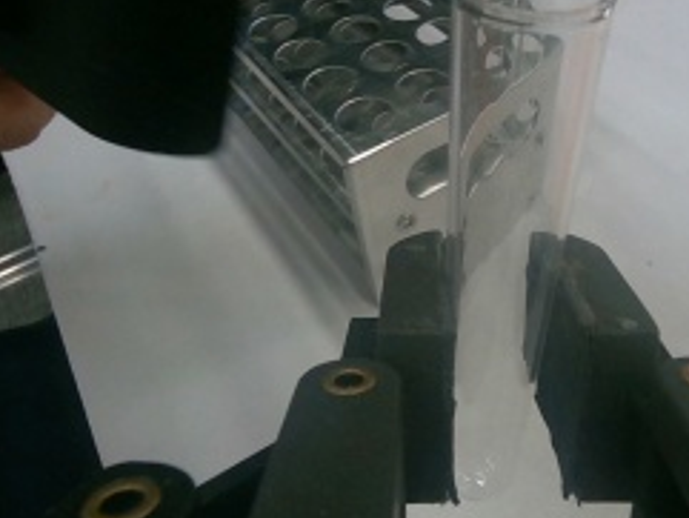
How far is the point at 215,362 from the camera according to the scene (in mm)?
246

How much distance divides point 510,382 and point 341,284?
0.173 meters

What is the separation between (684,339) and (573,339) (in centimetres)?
16.3

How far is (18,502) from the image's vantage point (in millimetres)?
262

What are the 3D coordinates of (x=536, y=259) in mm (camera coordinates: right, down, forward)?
(24, 0, 74)

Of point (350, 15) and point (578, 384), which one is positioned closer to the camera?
point (578, 384)

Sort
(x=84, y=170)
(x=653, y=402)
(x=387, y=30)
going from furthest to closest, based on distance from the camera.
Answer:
(x=84, y=170)
(x=387, y=30)
(x=653, y=402)

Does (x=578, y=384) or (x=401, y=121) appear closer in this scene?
(x=578, y=384)

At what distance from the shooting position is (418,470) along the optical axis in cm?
7.9

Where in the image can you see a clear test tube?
[513, 181]

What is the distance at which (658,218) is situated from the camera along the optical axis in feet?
0.812

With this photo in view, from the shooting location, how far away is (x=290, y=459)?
6.2 centimetres

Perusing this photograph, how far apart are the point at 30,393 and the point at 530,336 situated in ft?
0.913

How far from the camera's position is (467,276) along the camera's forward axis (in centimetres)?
7.8

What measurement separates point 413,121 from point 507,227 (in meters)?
0.133

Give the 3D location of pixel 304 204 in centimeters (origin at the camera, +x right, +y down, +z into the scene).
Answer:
(-1.7, -2.4, 29.2)

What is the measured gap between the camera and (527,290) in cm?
7.8

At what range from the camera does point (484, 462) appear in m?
0.098
